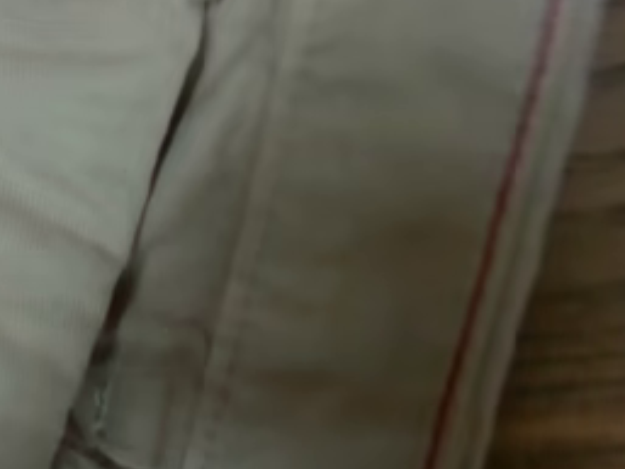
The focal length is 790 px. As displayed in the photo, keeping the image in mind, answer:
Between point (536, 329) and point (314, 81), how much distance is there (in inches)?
1.81

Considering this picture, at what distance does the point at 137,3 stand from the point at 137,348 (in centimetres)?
5.1

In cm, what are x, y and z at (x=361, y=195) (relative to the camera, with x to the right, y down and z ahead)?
(0.6, -0.5, 11.4)

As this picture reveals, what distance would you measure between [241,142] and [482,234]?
0.036 meters

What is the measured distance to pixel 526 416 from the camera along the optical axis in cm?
11.5

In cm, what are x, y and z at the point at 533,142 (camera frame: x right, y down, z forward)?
(2.9, -1.2, 11.2)

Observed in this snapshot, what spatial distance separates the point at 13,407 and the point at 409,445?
0.062 m

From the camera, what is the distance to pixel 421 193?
0.373ft

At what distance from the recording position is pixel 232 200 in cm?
11.6

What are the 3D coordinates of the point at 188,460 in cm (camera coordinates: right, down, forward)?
(-1.9, 3.4, 11.7)

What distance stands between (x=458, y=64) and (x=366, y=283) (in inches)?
1.26

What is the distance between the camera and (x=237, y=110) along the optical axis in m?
0.115

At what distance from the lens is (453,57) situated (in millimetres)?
112

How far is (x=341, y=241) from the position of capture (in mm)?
115

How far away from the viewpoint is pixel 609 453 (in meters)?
0.115

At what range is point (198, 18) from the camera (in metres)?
0.114

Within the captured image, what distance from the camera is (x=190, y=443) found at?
11.7cm
